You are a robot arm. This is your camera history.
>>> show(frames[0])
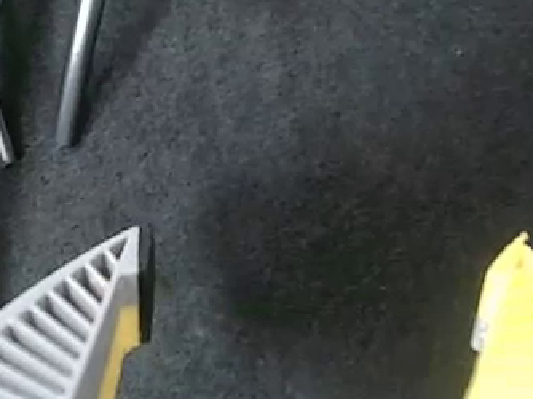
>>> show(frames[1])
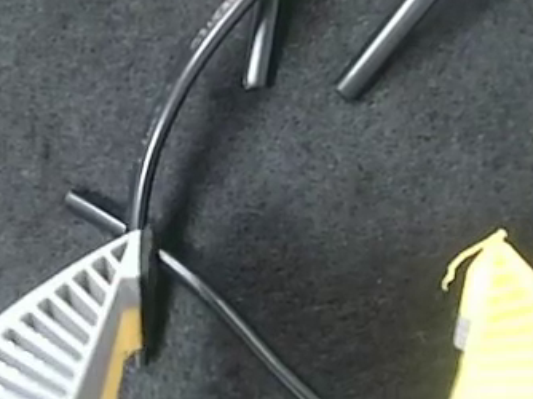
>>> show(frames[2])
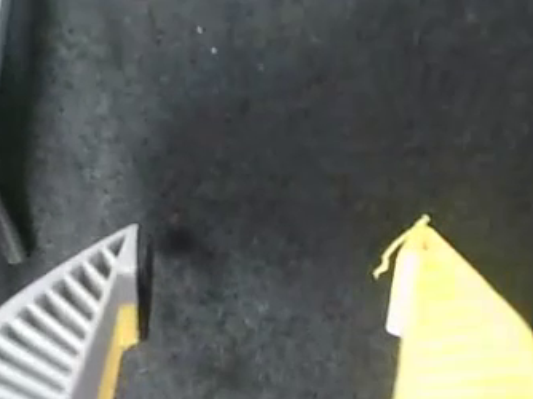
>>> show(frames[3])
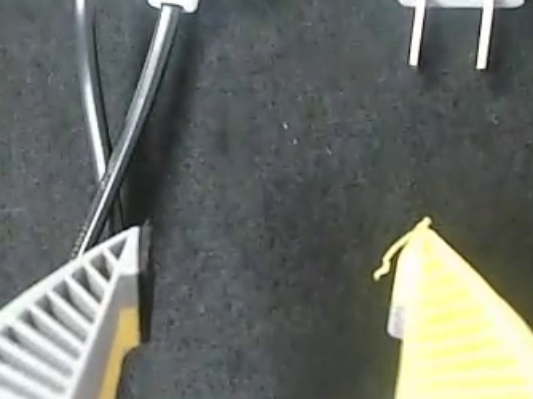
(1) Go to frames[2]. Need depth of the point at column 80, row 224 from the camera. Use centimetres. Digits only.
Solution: 12.7
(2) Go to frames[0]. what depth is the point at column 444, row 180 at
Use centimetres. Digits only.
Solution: 13.7
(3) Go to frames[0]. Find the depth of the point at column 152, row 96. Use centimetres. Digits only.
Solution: 14.5
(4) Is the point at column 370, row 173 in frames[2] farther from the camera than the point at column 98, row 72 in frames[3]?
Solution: no
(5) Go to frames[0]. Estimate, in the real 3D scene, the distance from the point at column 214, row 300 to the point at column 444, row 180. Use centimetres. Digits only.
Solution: 4.9
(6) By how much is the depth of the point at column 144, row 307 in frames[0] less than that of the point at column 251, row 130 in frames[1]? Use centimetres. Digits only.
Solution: 2.6
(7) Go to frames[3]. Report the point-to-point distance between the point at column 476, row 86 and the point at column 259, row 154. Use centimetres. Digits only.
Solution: 4.7
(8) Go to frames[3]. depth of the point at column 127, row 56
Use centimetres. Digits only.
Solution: 17.3
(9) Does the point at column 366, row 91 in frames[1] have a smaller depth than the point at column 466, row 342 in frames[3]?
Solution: no
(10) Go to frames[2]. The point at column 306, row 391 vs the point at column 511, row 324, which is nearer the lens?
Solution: point at column 511, row 324
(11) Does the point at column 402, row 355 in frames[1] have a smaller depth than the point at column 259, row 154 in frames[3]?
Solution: yes
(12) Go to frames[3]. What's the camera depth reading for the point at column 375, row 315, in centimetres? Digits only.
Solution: 15.0
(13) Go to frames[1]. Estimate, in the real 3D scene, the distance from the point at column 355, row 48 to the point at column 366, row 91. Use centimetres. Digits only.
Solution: 0.9
